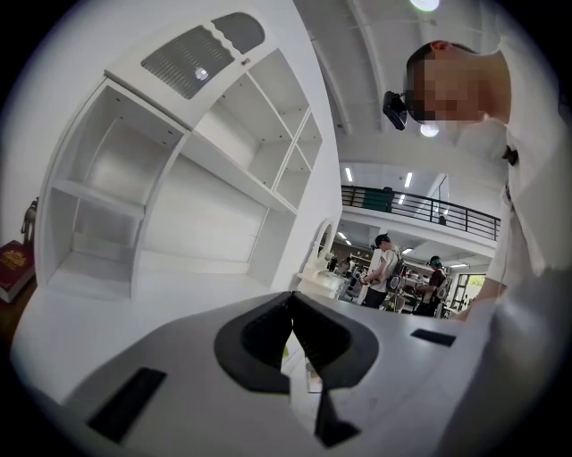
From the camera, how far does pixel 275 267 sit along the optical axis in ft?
2.724

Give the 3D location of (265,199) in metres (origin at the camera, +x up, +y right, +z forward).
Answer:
(0.152, -0.130, 0.750)

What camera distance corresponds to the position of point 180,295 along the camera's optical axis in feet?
1.273

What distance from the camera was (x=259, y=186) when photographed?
0.576m

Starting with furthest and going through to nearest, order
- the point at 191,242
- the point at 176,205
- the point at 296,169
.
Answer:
the point at 296,169, the point at 191,242, the point at 176,205

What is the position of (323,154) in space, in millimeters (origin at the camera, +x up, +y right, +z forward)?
(848, 416, 1464)

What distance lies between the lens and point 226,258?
78.4cm

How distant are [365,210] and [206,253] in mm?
4231

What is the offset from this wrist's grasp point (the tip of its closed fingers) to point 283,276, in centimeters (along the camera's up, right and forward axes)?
(-46.2, -6.0, 122.3)

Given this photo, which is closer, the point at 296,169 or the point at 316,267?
the point at 296,169

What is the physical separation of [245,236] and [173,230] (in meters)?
0.443

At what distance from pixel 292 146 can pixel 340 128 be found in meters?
5.570

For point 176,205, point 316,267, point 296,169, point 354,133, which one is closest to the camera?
point 176,205

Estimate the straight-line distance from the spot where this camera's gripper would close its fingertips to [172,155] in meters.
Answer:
0.407

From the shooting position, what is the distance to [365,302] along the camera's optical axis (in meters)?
1.401

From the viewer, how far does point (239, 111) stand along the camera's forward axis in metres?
0.520

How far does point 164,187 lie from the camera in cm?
43.5

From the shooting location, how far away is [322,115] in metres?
1.262

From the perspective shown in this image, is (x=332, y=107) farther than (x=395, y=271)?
Yes

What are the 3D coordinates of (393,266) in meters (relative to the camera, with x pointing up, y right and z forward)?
(-0.471, 1.220, 1.308)

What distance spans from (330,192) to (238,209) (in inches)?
57.72

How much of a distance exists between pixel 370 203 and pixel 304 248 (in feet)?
11.742

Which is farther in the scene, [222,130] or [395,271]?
[395,271]

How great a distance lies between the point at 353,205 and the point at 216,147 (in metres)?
4.667

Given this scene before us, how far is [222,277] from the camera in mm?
704

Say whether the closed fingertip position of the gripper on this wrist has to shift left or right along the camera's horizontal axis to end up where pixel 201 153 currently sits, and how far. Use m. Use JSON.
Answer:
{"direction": "left", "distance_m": 0.314}

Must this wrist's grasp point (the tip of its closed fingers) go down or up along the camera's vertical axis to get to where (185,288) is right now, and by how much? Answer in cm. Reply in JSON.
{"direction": "down", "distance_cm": 20.5}
